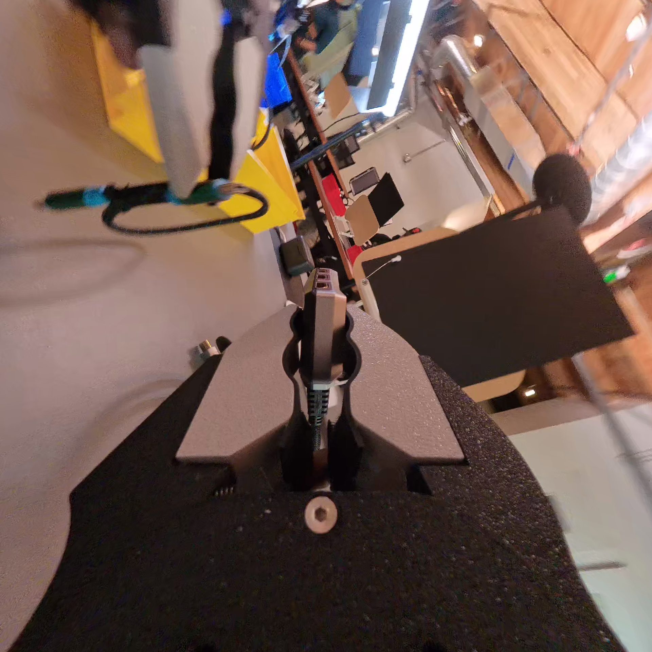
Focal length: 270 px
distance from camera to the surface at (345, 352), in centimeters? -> ~10.6 cm
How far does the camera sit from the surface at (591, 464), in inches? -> ~140.8 in
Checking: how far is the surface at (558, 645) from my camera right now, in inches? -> ~1.5 in
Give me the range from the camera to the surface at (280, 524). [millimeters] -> ~49 mm
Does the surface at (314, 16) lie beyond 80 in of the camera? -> Yes
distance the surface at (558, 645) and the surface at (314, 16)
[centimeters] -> ~478.7 cm
